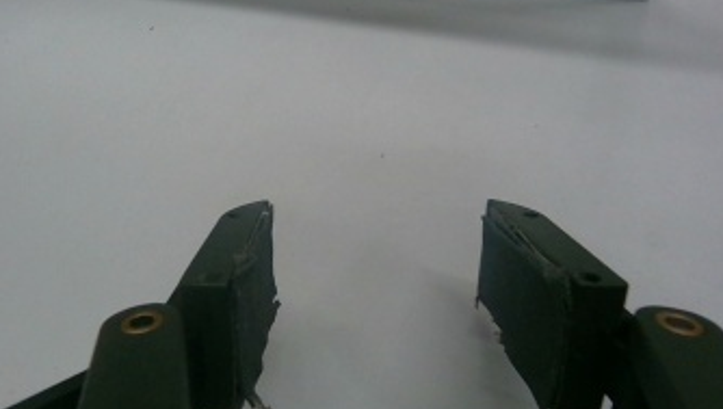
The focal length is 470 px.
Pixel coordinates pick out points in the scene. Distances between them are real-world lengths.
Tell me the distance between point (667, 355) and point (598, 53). 5.5 inches
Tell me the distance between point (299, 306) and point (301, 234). 0.9 inches
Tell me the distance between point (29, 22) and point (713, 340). 11.1 inches
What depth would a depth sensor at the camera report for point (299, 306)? 4.9 inches
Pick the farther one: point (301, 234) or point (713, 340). point (301, 234)
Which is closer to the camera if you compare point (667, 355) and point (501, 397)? point (667, 355)
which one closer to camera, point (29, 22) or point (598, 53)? point (598, 53)
